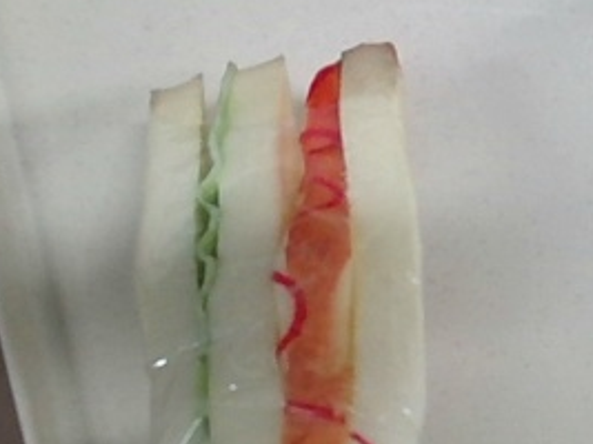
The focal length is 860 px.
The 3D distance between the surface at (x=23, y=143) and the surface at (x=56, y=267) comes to 1.2 in.
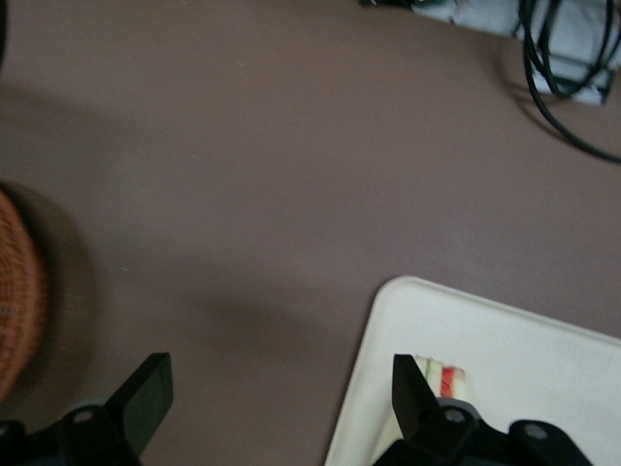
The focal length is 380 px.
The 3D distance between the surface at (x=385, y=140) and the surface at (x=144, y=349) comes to 13.0 in.
